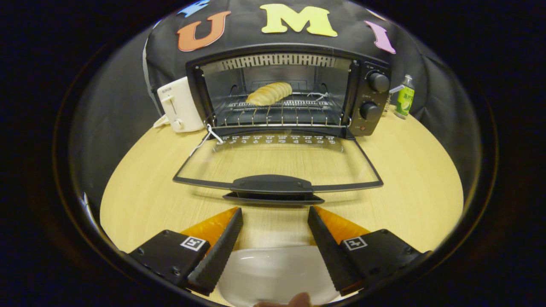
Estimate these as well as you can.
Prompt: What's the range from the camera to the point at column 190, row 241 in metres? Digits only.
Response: 0.062

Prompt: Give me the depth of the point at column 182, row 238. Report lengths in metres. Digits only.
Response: 0.062

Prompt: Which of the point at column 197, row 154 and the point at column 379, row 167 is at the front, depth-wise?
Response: point at column 379, row 167

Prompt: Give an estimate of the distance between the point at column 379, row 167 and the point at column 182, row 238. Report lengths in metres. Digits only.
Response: 0.267

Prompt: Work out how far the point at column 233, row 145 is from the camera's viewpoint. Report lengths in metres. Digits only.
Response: 0.241

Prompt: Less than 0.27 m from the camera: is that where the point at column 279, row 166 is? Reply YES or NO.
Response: YES

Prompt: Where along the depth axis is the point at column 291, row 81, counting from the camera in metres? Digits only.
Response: 0.338

